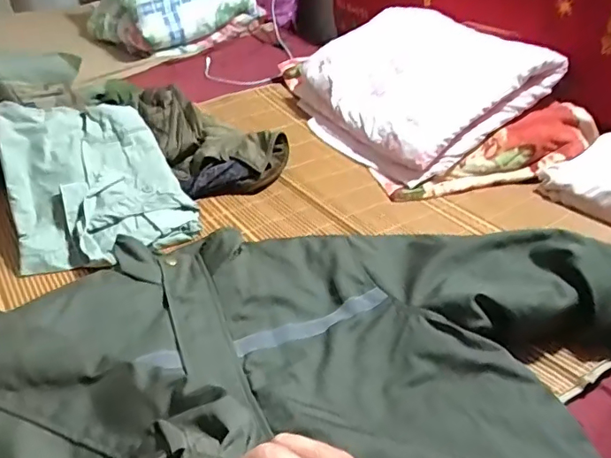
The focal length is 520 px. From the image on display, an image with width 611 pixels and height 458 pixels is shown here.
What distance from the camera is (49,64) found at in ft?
3.69

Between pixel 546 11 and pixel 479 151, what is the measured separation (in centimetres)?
32.5

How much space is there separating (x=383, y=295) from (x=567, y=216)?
405mm

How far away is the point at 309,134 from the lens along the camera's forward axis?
1.12 m

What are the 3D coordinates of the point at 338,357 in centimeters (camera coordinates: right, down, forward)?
(3.7, 14.4, 58.2)

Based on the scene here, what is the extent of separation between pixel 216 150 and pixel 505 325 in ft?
1.91

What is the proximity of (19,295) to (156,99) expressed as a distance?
1.585 ft

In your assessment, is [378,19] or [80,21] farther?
[80,21]

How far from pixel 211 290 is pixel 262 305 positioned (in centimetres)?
6.7

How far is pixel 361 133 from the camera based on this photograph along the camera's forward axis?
106.7 cm

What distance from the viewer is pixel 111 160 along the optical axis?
839 millimetres

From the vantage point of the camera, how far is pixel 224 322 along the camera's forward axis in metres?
0.61

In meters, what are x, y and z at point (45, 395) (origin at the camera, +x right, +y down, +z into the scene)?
(-0.230, 0.148, 0.462)

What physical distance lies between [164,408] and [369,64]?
0.89 metres

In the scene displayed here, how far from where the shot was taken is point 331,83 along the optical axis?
112.3cm

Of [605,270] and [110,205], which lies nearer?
[605,270]

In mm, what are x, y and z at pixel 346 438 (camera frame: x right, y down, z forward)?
(37, 189, 468)

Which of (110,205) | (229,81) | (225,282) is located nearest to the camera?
(225,282)

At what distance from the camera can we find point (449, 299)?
59.2cm

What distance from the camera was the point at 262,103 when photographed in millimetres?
1179

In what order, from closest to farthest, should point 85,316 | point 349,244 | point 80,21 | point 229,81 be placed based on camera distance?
1. point 85,316
2. point 349,244
3. point 229,81
4. point 80,21

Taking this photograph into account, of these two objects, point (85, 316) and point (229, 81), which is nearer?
point (85, 316)

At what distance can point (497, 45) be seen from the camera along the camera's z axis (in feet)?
3.63
